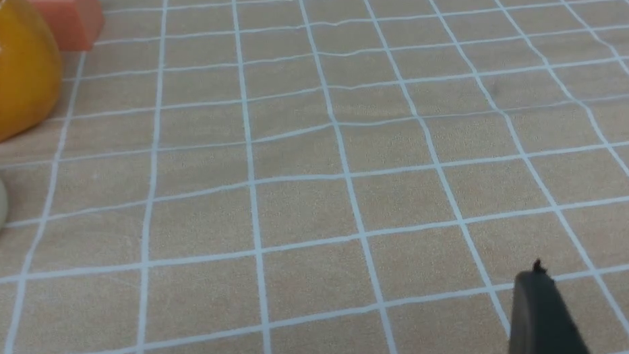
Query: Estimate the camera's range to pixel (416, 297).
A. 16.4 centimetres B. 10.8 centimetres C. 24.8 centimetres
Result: C
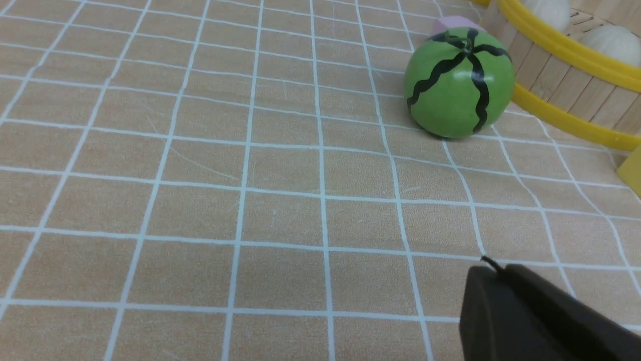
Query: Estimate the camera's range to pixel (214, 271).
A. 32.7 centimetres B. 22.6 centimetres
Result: B
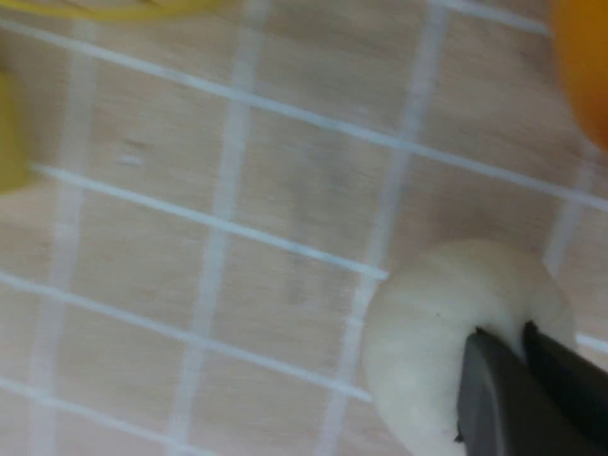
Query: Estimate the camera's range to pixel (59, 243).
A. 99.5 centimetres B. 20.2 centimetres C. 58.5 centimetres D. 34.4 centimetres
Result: B
